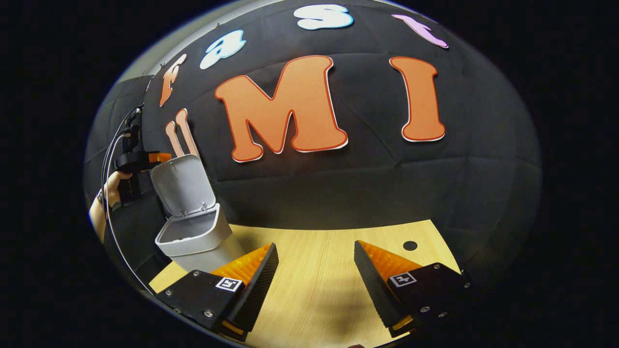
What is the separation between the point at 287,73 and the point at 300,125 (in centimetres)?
17.0

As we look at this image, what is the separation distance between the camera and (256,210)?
60.2 centimetres

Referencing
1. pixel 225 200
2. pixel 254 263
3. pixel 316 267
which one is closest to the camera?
pixel 254 263

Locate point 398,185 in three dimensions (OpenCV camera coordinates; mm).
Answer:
(278, 27, 434)

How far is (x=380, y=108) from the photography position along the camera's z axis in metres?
0.329

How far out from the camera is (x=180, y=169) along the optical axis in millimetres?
332

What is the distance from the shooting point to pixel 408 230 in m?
0.480

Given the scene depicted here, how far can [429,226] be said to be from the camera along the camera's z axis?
1.483ft

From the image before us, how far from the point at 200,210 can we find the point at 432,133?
0.735 m

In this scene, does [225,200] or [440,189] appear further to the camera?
[225,200]

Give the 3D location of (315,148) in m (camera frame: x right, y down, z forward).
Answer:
(0.015, -0.092, 0.415)

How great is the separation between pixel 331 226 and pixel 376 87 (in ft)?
1.816

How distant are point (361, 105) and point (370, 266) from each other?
380 mm

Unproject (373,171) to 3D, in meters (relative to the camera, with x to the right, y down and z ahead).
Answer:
(0.185, -0.020, 0.426)

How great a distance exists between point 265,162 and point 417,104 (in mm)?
488

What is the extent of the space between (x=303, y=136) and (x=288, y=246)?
452mm

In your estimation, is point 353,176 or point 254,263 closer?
point 254,263

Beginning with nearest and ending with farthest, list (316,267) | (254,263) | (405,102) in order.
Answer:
(254,263), (405,102), (316,267)

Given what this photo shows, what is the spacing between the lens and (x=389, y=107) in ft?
1.055

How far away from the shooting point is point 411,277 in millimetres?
61

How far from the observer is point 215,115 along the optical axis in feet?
1.342

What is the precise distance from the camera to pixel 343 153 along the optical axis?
413 mm

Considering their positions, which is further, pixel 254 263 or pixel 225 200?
pixel 225 200
